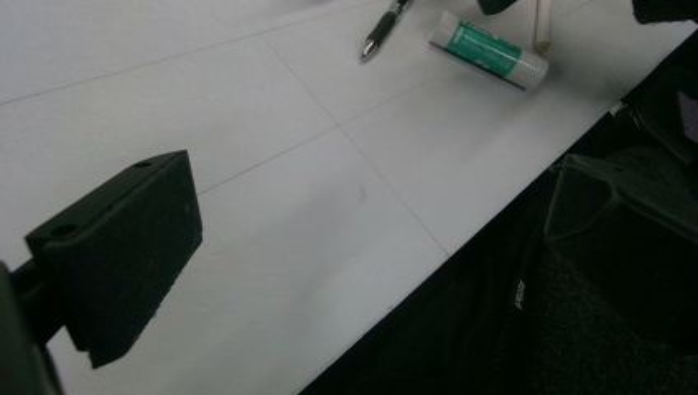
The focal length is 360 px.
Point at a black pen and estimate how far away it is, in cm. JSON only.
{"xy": [389, 20], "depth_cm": 28.4}
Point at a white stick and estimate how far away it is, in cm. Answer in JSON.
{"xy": [542, 46], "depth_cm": 33.5}
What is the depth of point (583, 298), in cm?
21.6
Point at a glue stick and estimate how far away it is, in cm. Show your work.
Pixel: (473, 45)
Endpoints: (438, 26), (542, 78)
Size in pixels = sqrt((542 - 438)^2 + (78 - 26)^2) = 116 px
Real size ≈ 9.6 cm
Depth = focal length * real size / size in pixels = 360 * 9.6 / 116 = 29.8 cm
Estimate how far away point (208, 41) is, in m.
0.23
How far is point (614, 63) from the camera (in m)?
0.38
